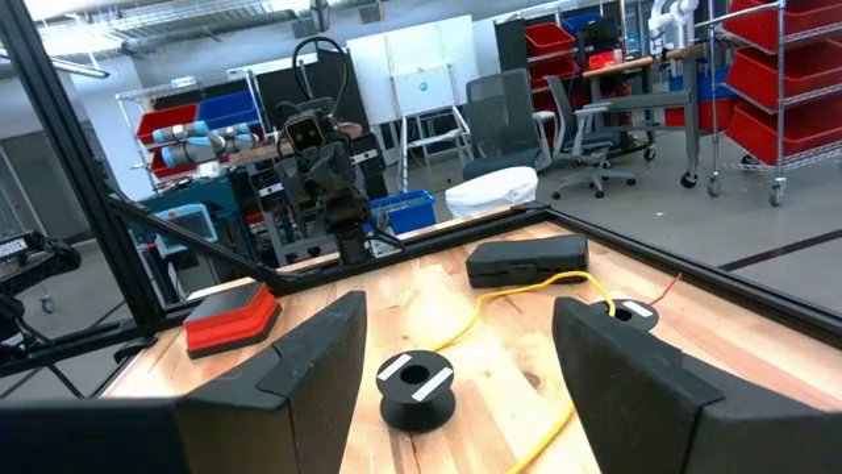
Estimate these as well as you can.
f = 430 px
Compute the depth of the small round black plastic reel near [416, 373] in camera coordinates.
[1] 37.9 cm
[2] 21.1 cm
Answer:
1
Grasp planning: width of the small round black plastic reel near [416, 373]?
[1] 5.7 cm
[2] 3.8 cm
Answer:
1
